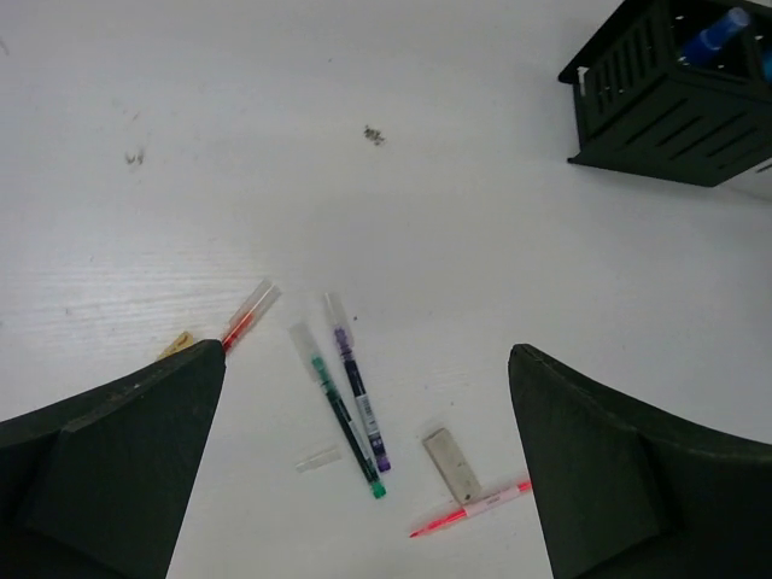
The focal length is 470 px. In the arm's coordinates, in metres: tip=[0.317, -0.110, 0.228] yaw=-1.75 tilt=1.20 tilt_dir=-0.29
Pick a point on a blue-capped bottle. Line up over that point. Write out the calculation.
Blue-capped bottle: pixel (712, 29)
Going straight down, the gripper lands at: (291, 403)
Offset right in the image ≈ 0.296 m
Offset up in the image ≈ 0.287 m
Image right, in the arm's axes = (cos(yaw), sin(yaw)) = (cos(-1.75), sin(-1.75)) = (-0.178, -0.984)
Image up, in the arm's axes = (-sin(yaw), cos(yaw)) = (0.984, -0.178)
Move = offset right × image right + offset up × image up = 0.296 × (-0.178, -0.984) + 0.287 × (0.984, -0.178) = (0.230, -0.342) m
Target = tip + move = (0.317, -0.110) + (0.230, -0.342) = (0.547, -0.452) m
Distance to move = √(0.230² + (-0.342)²) = 0.412 m
Lined up before moving (within 0.02 m)? 0.412 ≥ 0.02, so no
